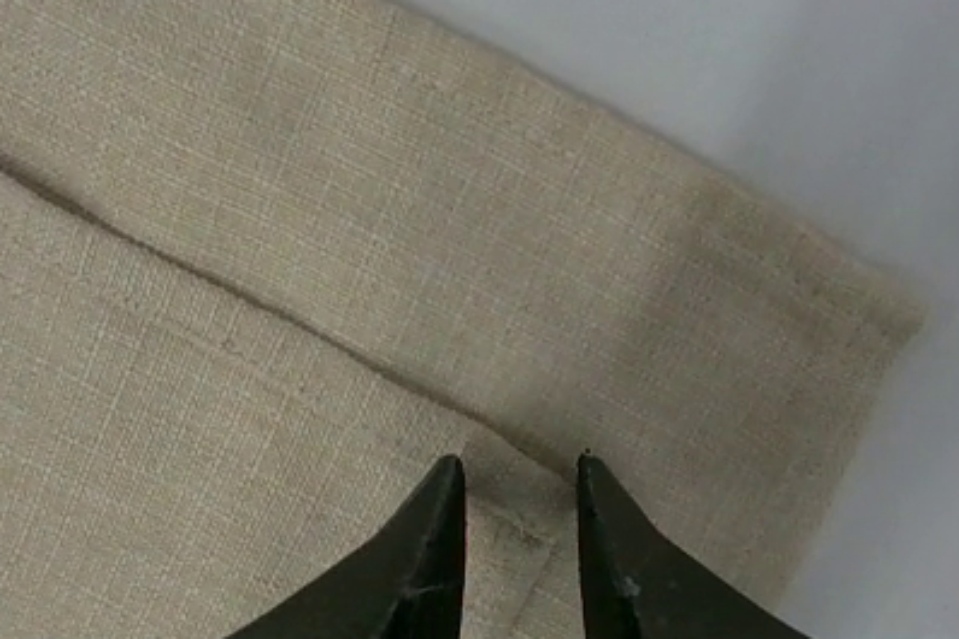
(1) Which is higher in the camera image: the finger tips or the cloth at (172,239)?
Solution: the cloth at (172,239)
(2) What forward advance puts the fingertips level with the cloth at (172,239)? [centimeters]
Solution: 3.0 cm
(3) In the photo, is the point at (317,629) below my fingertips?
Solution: yes
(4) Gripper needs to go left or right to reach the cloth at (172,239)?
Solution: left
